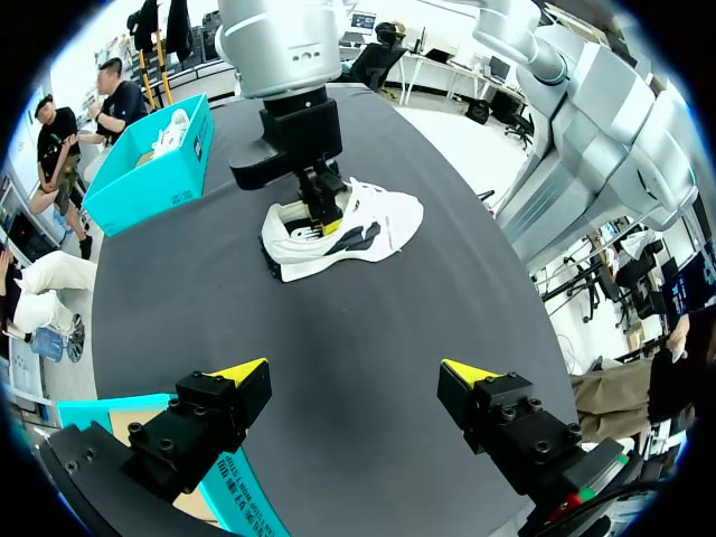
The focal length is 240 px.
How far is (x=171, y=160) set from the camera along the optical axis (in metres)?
0.301

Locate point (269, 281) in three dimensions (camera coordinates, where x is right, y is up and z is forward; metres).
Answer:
(-0.139, -0.011, 0.361)

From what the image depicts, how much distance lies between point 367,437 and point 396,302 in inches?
8.53

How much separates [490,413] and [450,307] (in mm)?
344

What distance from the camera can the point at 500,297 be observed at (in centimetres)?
41.3

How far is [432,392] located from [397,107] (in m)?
3.094

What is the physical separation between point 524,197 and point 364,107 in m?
0.654

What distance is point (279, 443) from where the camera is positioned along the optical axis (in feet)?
0.832

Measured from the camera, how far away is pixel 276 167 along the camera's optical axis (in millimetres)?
198

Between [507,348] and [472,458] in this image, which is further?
[507,348]

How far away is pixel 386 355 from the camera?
336 millimetres

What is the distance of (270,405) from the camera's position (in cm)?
27.8

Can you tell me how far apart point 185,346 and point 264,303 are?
0.508ft

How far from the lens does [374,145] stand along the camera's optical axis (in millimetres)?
574

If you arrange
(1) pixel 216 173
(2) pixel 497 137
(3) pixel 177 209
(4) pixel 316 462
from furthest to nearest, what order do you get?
(2) pixel 497 137 → (1) pixel 216 173 → (3) pixel 177 209 → (4) pixel 316 462

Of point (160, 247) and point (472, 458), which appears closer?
point (472, 458)

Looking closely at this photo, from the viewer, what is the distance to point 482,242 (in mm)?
471

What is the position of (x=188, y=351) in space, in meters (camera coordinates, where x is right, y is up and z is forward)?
(-0.260, -0.121, 0.285)

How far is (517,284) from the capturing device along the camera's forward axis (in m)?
0.435

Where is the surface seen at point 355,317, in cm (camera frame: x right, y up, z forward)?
(-0.1, -6.5, 35.6)

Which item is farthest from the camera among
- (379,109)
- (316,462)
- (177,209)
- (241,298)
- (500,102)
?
(500,102)

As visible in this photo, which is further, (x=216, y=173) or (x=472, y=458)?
(x=216, y=173)

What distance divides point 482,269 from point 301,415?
42.4 centimetres
